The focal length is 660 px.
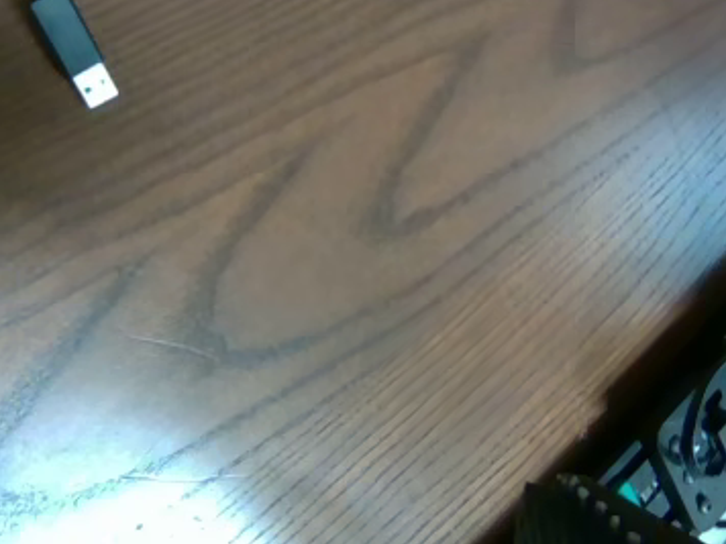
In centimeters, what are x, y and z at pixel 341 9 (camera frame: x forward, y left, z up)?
(28.5, 1.0, 11.2)

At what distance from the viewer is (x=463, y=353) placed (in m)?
0.320

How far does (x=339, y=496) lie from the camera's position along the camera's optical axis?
0.929ft

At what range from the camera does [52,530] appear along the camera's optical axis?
8.58 inches

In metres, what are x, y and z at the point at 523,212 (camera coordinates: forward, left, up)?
(0.342, -0.076, 0.029)

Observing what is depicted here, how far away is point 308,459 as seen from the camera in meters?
0.275

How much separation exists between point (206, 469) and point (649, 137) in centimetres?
29.9

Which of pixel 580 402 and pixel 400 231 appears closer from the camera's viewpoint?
pixel 400 231

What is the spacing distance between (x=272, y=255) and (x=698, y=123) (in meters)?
0.283

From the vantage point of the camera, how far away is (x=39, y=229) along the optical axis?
0.217 meters

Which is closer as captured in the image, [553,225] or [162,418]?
[162,418]

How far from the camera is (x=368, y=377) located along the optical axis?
291 mm

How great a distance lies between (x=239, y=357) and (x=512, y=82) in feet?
0.629

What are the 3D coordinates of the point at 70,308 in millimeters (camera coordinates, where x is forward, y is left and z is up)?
(222, 104, -13)

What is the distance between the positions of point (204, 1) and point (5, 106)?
0.088 metres

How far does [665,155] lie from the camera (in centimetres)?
40.1

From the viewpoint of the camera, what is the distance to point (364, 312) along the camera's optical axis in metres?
0.290

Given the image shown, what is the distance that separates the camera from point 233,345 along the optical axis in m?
0.257

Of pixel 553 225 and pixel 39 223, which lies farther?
pixel 553 225

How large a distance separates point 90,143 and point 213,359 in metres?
0.093

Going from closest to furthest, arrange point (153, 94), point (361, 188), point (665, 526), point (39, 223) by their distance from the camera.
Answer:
point (665, 526)
point (39, 223)
point (153, 94)
point (361, 188)

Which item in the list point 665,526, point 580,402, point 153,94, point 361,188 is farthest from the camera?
point 580,402

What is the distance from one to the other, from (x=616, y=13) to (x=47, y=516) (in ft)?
1.209
